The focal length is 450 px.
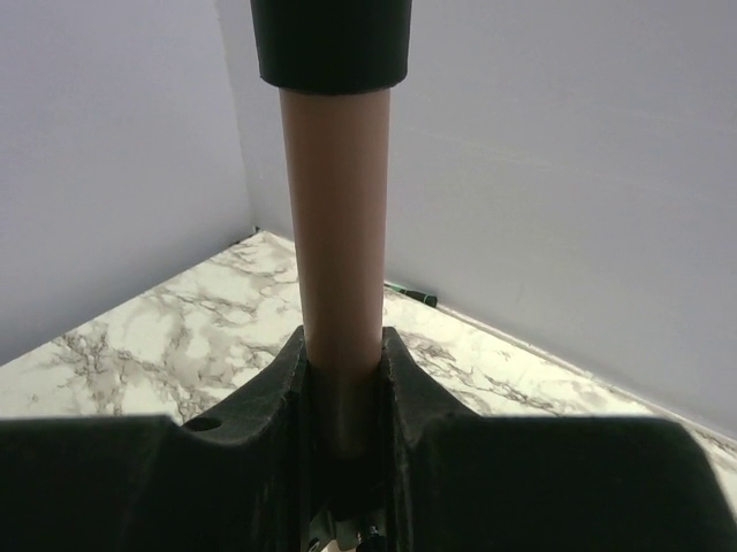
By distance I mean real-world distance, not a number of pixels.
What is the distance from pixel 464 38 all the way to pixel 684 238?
30.4 centimetres

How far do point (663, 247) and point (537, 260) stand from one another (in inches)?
5.28

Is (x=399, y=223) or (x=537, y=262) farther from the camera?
(x=399, y=223)

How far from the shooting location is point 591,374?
554mm

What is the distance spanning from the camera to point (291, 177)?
85mm

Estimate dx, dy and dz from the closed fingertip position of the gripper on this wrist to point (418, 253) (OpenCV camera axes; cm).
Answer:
(7.3, -5.7, 50.8)

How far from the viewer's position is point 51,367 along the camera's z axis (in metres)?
0.551

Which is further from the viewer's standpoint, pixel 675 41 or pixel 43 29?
pixel 43 29

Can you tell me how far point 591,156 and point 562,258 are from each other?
12.1cm

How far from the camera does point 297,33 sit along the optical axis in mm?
66

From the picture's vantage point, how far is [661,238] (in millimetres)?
451

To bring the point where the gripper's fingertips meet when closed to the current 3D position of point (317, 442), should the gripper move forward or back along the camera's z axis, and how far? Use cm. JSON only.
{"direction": "back", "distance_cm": 2.5}

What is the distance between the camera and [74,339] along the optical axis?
592 mm

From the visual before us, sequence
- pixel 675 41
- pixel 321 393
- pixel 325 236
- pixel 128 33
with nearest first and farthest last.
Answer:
pixel 325 236 < pixel 321 393 < pixel 675 41 < pixel 128 33

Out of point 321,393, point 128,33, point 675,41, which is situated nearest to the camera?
point 321,393

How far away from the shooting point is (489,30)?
1.506ft

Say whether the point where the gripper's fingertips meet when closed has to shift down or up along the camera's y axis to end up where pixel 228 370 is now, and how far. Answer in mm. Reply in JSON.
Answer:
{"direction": "down", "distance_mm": 93}

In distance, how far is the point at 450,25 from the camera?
47.9 cm

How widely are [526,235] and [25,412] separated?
0.607 meters

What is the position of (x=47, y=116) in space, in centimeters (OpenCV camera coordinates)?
(-39.0, -19.6, 53.6)

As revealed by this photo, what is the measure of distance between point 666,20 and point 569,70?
8.3cm

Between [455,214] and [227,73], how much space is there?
435 millimetres

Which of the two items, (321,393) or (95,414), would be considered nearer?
(321,393)

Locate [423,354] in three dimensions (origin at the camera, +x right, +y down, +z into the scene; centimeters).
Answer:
(6.5, 9.7, 57.8)

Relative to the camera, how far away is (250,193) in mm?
834

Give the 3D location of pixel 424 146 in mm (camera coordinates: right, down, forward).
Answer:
(66, -168, 570)

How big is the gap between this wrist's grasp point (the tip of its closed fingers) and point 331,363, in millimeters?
42
